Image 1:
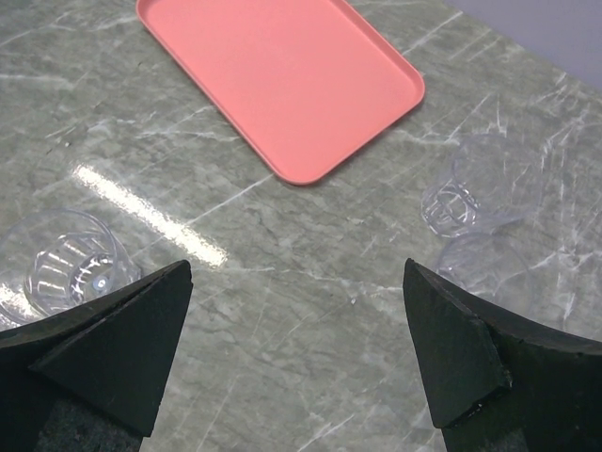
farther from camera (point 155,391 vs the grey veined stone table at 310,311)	the grey veined stone table at 310,311
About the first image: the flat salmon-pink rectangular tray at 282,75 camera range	429 mm
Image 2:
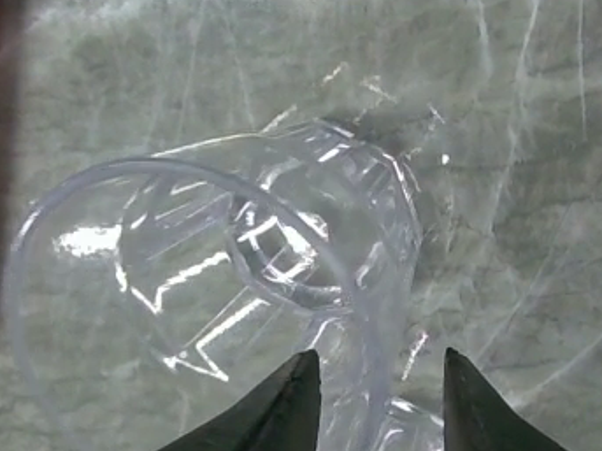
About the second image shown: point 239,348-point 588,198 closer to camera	point 588,198
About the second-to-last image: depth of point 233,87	415 mm
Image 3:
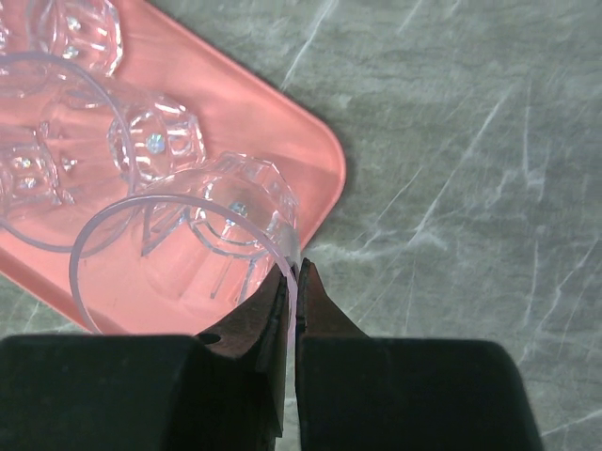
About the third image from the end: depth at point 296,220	380 mm
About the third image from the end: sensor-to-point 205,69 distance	418 mm
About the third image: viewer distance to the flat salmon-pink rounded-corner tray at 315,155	223 mm
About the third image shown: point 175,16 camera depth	219 mm
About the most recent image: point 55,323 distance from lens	293 mm
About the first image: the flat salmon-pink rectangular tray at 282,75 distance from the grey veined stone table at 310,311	268 mm
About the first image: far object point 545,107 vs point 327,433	point 545,107
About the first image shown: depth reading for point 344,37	457 mm
